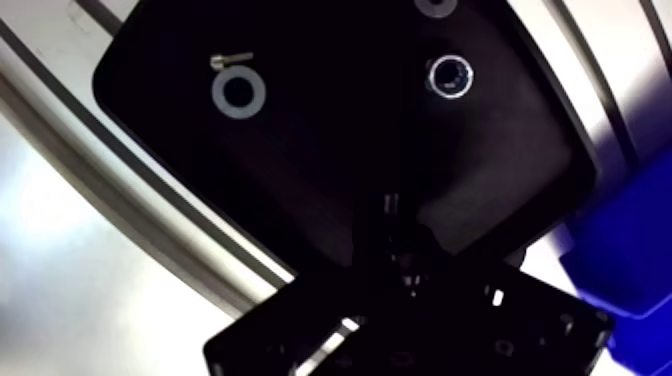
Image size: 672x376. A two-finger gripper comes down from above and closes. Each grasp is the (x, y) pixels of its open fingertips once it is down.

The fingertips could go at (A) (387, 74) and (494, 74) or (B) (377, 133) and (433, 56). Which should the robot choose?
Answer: A

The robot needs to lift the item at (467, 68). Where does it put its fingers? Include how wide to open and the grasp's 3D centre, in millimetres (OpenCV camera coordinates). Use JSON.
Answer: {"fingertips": [[414, 109], [471, 33]], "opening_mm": 40, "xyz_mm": [49, -48, 143]}

